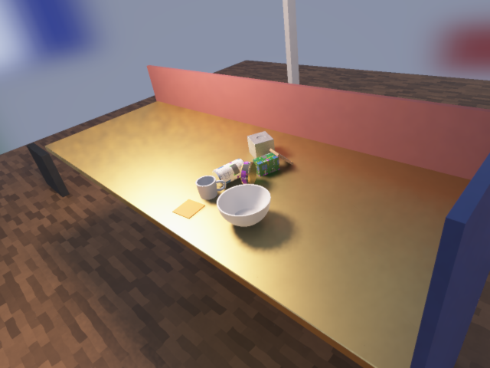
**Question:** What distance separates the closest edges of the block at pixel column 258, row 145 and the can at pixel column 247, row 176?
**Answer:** 12 cm

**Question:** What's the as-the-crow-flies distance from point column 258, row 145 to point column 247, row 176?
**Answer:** 21 cm

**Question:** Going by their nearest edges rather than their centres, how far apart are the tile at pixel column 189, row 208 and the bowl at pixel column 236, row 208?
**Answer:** 10 cm

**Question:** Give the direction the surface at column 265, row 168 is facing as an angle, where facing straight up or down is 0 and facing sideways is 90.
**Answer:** 90°

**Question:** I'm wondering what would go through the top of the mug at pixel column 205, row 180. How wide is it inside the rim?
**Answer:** 6 cm

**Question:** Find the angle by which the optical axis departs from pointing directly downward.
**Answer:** 58°

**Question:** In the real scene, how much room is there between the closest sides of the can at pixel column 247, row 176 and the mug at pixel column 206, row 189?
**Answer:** 5 cm

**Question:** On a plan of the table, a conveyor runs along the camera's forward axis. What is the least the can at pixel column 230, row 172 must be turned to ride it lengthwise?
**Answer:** 59°

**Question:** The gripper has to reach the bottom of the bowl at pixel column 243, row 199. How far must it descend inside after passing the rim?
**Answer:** 7 cm

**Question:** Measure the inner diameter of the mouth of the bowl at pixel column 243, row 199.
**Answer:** 16 cm

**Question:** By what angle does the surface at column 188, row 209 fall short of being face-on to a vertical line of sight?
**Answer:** 0°

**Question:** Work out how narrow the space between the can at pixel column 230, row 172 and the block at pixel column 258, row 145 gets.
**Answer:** 9 cm

